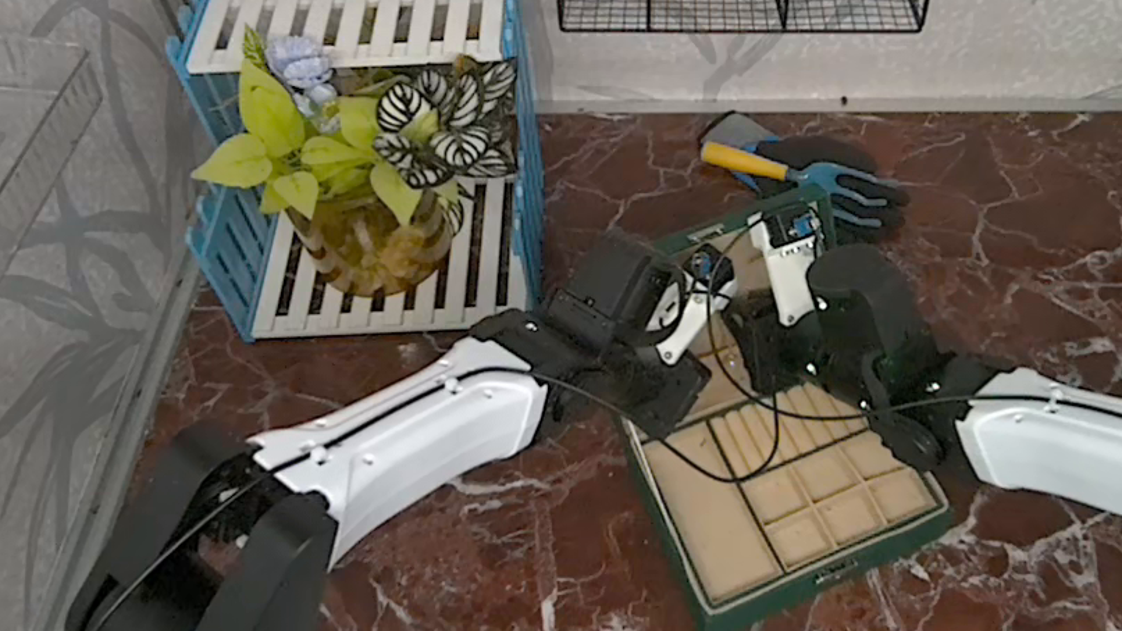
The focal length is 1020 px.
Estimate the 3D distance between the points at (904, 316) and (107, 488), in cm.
76.8
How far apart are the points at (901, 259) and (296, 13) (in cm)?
65.3
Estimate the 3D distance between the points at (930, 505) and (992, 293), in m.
0.286
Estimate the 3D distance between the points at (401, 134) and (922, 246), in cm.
57.2
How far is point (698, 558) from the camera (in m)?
0.835
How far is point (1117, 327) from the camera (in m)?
1.041
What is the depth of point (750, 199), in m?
1.148
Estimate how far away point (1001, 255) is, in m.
1.100
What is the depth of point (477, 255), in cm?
107.2
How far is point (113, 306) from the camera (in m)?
1.039
